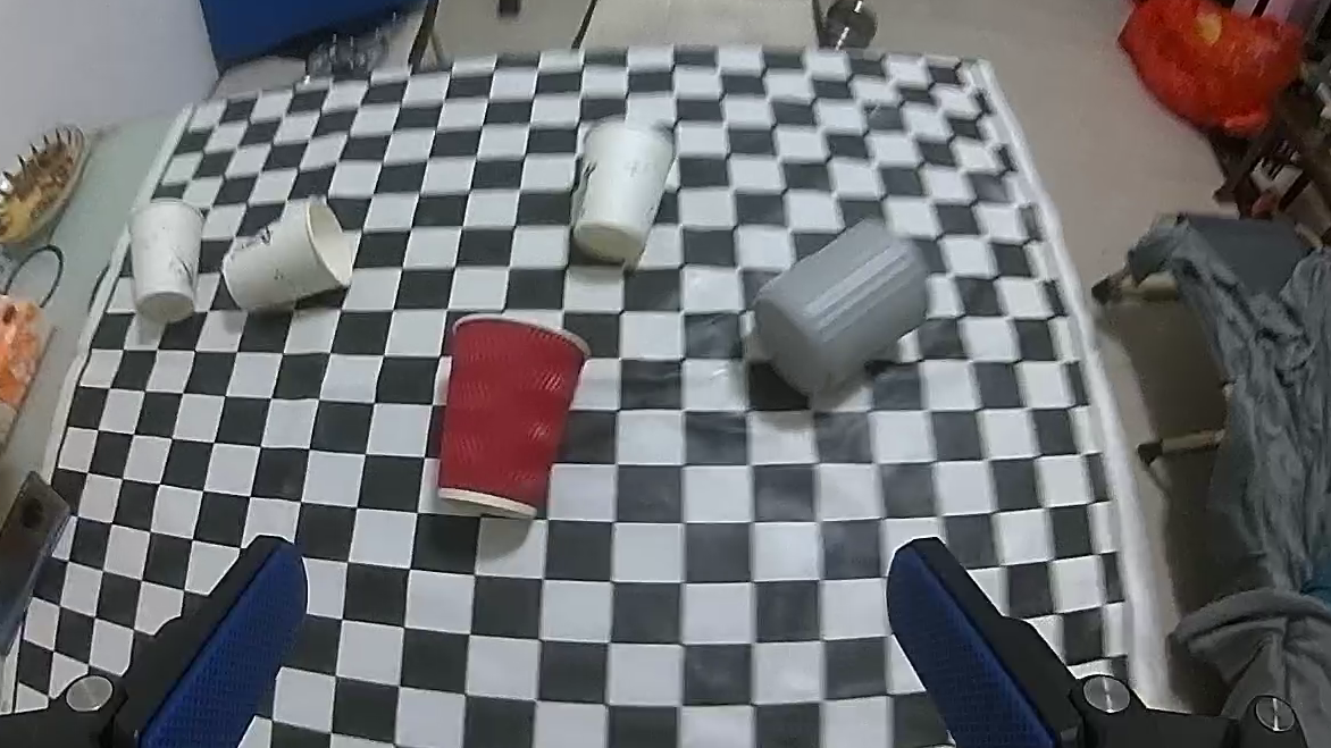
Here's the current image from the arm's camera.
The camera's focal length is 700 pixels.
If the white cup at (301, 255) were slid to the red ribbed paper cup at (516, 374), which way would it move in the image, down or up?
down

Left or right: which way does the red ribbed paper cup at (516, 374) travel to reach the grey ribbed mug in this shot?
right

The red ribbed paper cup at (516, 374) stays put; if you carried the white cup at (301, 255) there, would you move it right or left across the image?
right

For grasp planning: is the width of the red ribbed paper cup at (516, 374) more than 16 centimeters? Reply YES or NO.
NO

